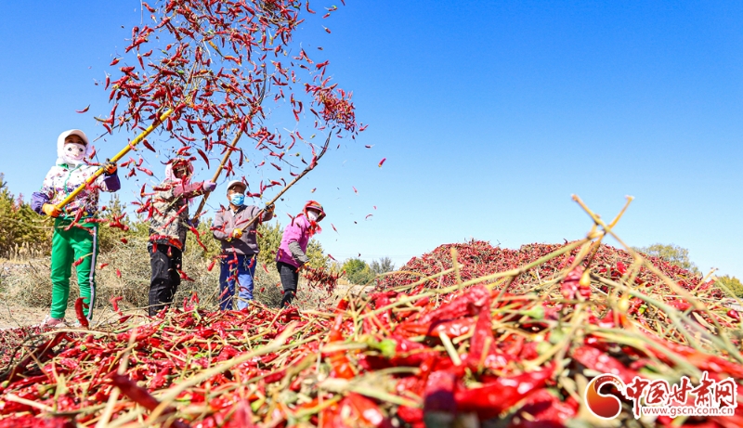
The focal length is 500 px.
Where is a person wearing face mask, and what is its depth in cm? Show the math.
Location: (75, 213)
Endpoints: (64, 326), (77, 129)
Size in the image = √((77 - 64)² + (326 - 129)²) = 197 px
True size ≈ 170.5 cm
Depth = focal length · true size / size in the image = 500 · 170.5 / 197 = 432.7 cm
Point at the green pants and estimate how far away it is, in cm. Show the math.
Location: (78, 256)
Endpoints: (62, 317), (81, 220)
Size in the image = √((81 - 62)² + (317 - 220)²) = 99 px
True size ≈ 85.8 cm
Depth = focal length · true size / size in the image = 500 · 85.8 / 99 = 433.3 cm
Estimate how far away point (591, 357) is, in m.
1.320
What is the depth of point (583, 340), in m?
1.369
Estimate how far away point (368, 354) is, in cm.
136.9
